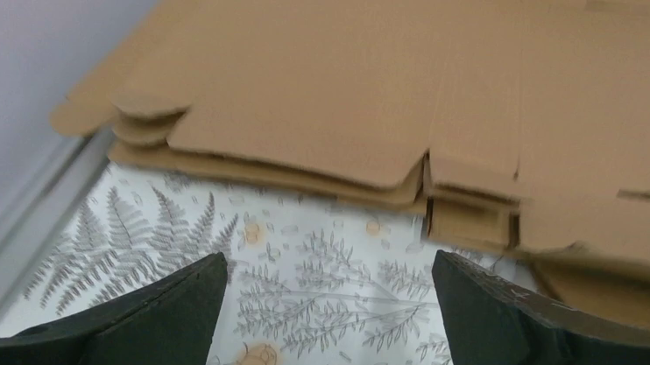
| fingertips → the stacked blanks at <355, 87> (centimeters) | 18.7 |
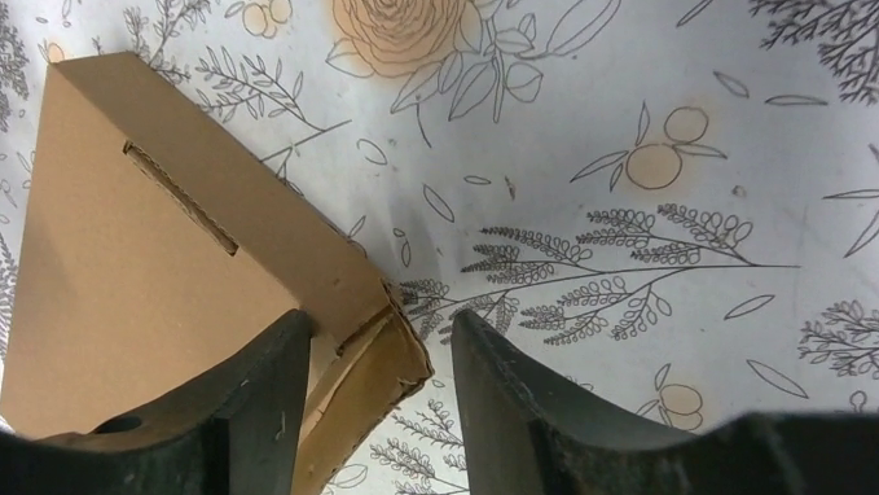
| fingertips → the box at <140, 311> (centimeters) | 9.0 |
